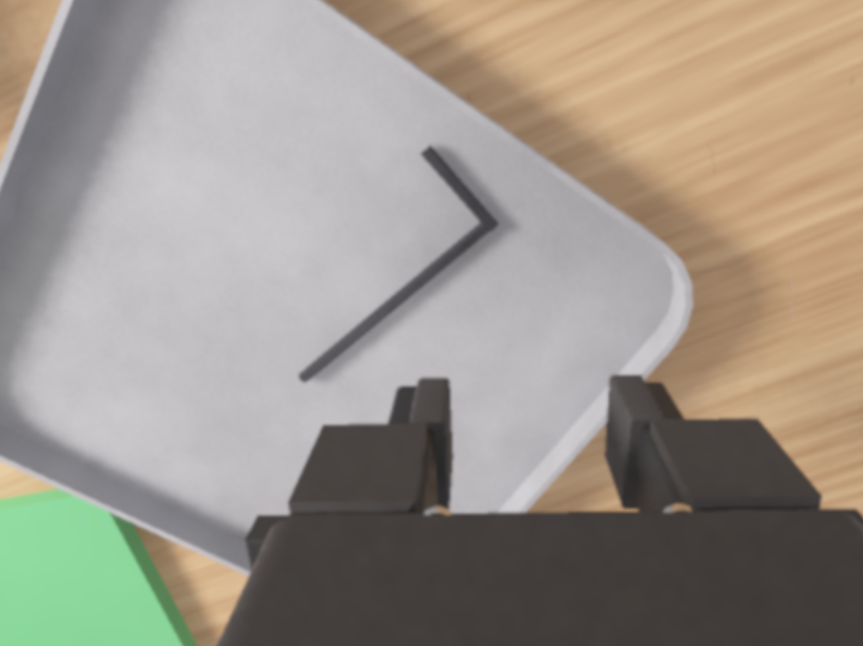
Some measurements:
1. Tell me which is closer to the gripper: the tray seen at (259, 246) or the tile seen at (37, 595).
tray
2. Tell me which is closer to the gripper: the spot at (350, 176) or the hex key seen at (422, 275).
hex key seen at (422, 275)
